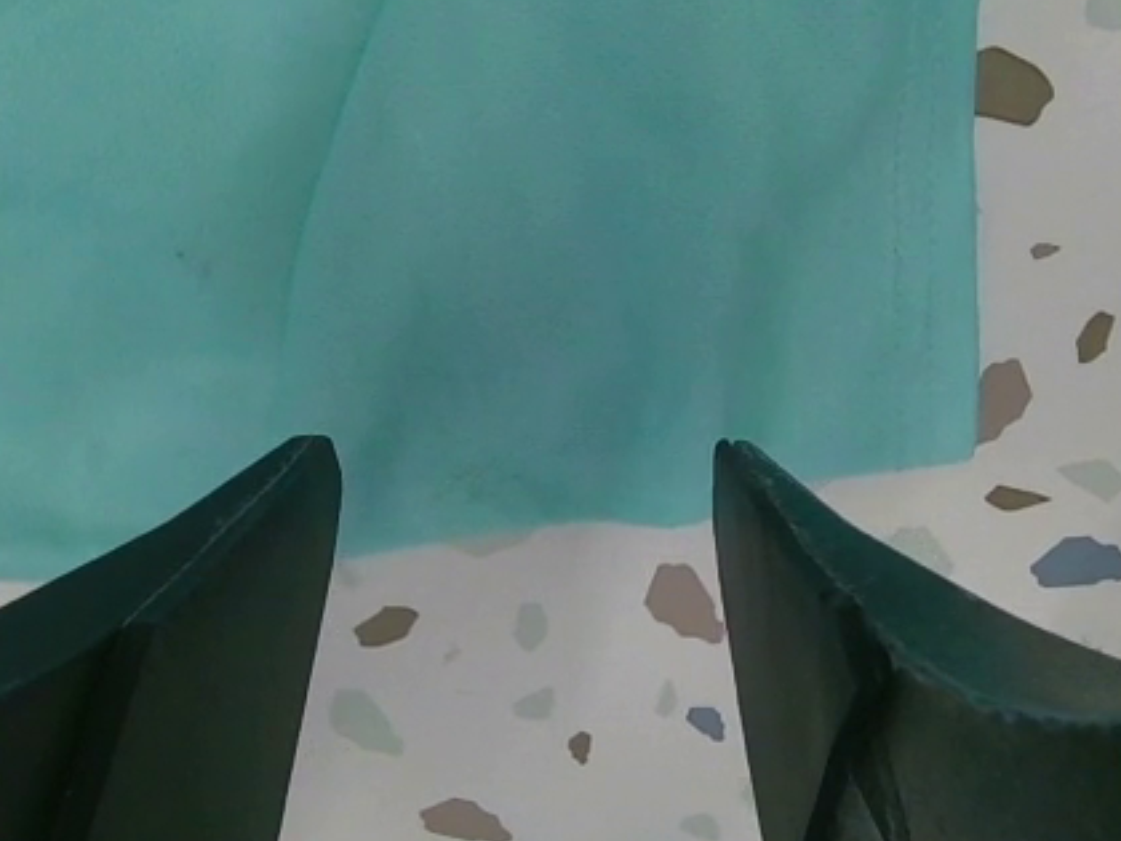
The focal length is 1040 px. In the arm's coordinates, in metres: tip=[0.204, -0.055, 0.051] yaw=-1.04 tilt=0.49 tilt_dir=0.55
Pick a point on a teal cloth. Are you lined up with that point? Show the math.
Teal cloth: pixel (412, 49)
Where the gripper would land: (534, 334)
Offset right in the picture ~ -0.020 m
Offset up in the picture ~ 0.051 m
Picture right, in the arm's axes = (cos(yaw), sin(yaw)) = (cos(-1.04), sin(-1.04)) = (0.506, -0.862)
Picture up, in the arm's axes = (-sin(yaw), cos(yaw)) = (0.862, 0.506)
Move = offset right * picture right + offset up * picture up = -0.020 * (0.506, -0.862) + 0.051 * (0.862, 0.506) = (0.034, 0.043) m
Goal = tip + move = (0.204, -0.055) + (0.034, 0.043) = (0.238, -0.012) m
Distance to move = sqrt(0.034**2 + 0.043**2) = 0.055 m
Lined up (within 0.02 m)? 0.055 >= 0.02, so no
